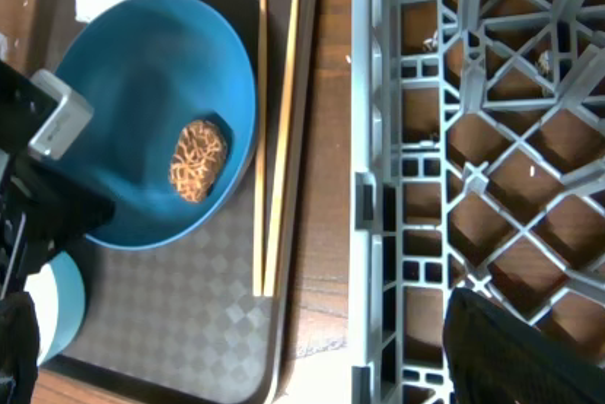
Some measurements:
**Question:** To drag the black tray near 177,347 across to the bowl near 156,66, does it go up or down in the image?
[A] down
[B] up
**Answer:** [B] up

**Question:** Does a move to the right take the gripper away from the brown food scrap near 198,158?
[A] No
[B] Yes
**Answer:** [B] Yes

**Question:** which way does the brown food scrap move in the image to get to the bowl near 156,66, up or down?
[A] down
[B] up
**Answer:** [B] up

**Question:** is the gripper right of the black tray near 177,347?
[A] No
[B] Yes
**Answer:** [B] Yes

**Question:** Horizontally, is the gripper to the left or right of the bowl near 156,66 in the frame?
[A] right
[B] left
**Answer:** [A] right

